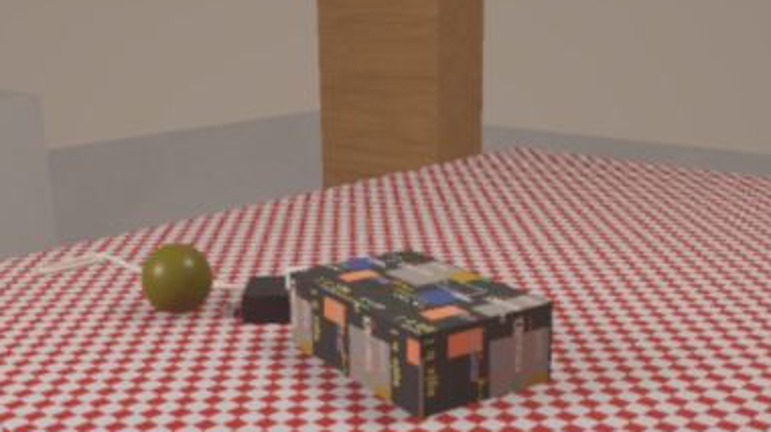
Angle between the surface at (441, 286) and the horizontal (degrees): 0
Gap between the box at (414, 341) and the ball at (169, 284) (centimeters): 11.0
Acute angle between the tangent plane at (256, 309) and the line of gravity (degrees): 0
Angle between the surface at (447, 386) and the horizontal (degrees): 90
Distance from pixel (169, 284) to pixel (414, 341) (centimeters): 29.8
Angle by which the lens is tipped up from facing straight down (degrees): 77
